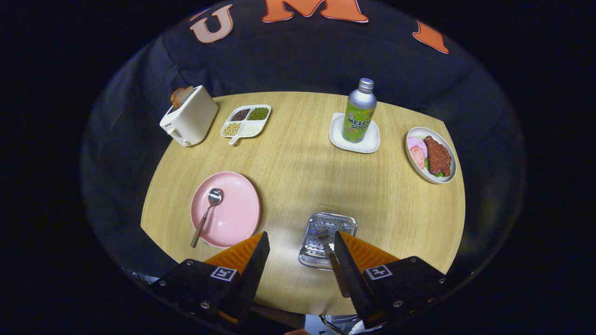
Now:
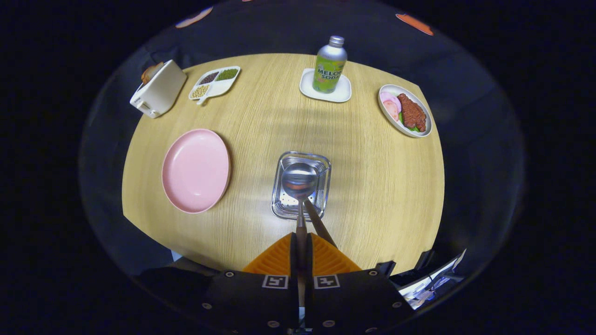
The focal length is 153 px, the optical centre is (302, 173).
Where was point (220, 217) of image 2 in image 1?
hidden
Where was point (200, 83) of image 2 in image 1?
[232, 119]
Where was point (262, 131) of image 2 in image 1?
[293, 181]
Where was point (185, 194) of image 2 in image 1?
[214, 230]
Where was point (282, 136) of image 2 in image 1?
[311, 189]
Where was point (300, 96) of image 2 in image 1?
[329, 145]
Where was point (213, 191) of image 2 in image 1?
[242, 231]
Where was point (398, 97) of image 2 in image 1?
[425, 140]
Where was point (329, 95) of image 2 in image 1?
[358, 144]
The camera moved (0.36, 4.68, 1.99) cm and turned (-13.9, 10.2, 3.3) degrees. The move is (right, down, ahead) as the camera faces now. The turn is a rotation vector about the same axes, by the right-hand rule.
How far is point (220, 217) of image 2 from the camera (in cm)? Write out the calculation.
Match in image 1: hidden, so can't triangulate
Estimated depth ≈ 29.1 cm
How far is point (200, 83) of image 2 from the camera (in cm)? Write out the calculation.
Match in image 1: (232, 119)
Lens distortion: too large to triangulate
Estimated depth ≈ 32.7 cm
